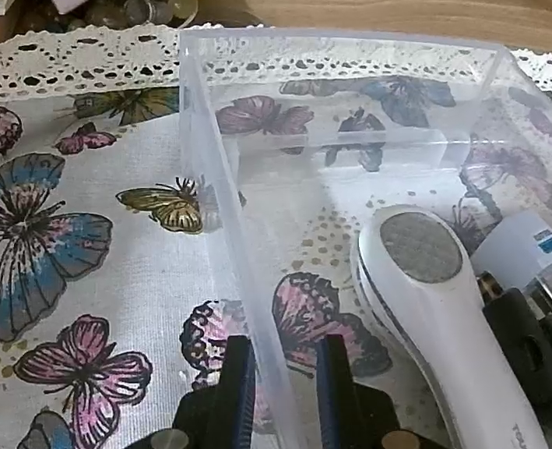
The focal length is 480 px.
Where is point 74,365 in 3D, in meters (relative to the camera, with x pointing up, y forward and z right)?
(-0.051, 0.159, -0.074)

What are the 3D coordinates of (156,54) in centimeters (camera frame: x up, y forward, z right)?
(9.1, 24.1, -6.5)

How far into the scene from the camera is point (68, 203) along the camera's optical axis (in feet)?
0.676

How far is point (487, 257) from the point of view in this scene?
0.193 meters

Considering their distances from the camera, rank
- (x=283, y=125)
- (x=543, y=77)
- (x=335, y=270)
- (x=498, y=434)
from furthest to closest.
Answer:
(x=543, y=77) → (x=283, y=125) → (x=335, y=270) → (x=498, y=434)

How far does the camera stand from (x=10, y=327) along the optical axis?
0.542 feet

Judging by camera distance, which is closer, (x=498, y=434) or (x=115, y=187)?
(x=498, y=434)

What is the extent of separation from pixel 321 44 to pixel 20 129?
0.520 feet

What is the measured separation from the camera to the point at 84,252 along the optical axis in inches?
7.54

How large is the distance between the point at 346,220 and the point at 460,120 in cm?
9.1

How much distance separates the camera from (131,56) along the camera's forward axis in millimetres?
236

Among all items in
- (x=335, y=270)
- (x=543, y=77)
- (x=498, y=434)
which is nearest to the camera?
(x=498, y=434)

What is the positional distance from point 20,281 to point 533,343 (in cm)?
20.4

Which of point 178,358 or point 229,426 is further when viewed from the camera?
point 178,358

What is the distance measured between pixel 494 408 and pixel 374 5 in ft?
1.096

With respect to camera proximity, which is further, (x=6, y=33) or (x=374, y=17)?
(x=374, y=17)

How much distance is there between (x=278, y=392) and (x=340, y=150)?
170 mm

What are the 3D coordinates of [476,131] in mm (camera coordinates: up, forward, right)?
(52, 244, 111)

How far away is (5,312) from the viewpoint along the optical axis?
169 millimetres

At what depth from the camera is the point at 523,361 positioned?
15.3 cm

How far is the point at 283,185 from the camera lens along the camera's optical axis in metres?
0.236

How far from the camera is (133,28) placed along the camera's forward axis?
231 mm

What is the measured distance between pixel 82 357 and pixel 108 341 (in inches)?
0.46
